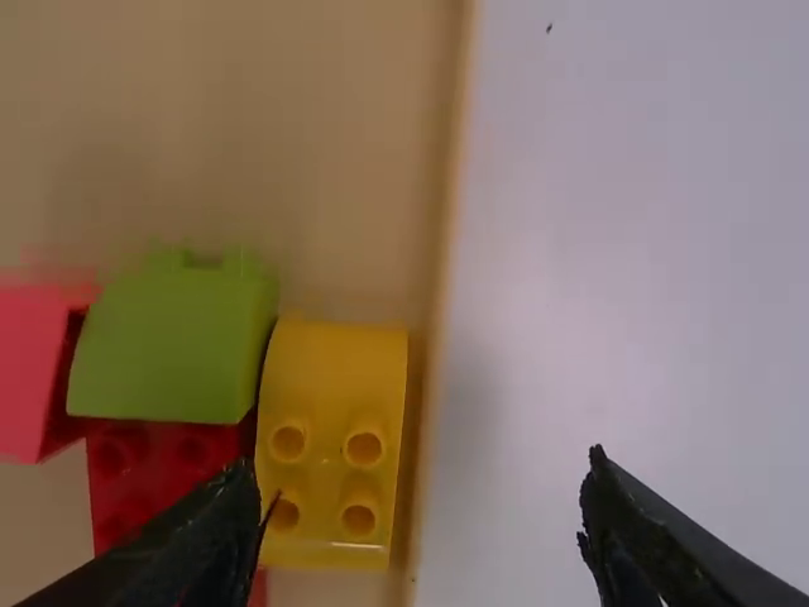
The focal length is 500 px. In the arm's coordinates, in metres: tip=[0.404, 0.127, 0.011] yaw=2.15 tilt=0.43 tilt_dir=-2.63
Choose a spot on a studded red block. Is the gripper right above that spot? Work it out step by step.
Studded red block: at (157, 474)
Where the gripper would land: (413, 436)
Error right in the image ≈ -0.055 m
Error up in the image ≈ -0.001 m
Image right, in the arm's axes = (cos(yaw), sin(yaw)) = (cos(2.15), sin(2.15)) = (-0.547, 0.837)
Image up, in the arm's axes = (-sin(yaw), cos(yaw)) = (-0.837, -0.547)
Move = error right · image right + error up · image up = -0.055 · (-0.547, 0.837) + (-0.001) · (-0.837, -0.547) = (0.031, -0.045) m
New position = tip + move = (0.404, 0.127) + (0.031, -0.045) = (0.435, 0.082) m
Length of the move = √(0.031² + (-0.045)²) = 0.055 m
Lined up (within 0.02 m)? 0.055 ≥ 0.02, so no
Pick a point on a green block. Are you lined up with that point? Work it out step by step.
Green block: at (171, 335)
Where the gripper would land: (413, 436)
Error right in the image ≈ -0.047 m
Error up in the image ≈ 0.030 m
Image right, in the arm's axes = (cos(yaw), sin(yaw)) = (cos(2.15), sin(2.15)) = (-0.547, 0.837)
Image up, in the arm's axes = (-sin(yaw), cos(yaw)) = (-0.837, -0.547)
Move = error right · image right + error up · image up = -0.047 · (-0.547, 0.837) + 0.030 · (-0.837, -0.547) = (0.001, -0.056) m
New position = tip + move = (0.404, 0.127) + (0.001, -0.056) = (0.405, 0.071) m
Length of the move = √(0.001² + (-0.056)²) = 0.056 m
Lined up (within 0.02 m)? 0.056 ≥ 0.02, so no
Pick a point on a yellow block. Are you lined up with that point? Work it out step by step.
Yellow block: at (336, 441)
Where the gripper would land: (413, 436)
Error right in the image ≈ -0.016 m
Error up in the image ≈ 0.006 m
Image right, in the arm's axes = (cos(yaw), sin(yaw)) = (cos(2.15), sin(2.15)) = (-0.547, 0.837)
Image up, in the arm's axes = (-sin(yaw), cos(yaw)) = (-0.837, -0.547)
Move = error right · image right + error up · image up = -0.016 · (-0.547, 0.837) + 0.006 · (-0.837, -0.547) = (0.004, -0.017) m
New position = tip + move = (0.404, 0.127) + (0.004, -0.017) = (0.408, 0.110) m
Length of the move = √(0.004² + (-0.017)²) = 0.017 m
Lined up (within 0.02 m)? 0.017 < 0.02, so yes
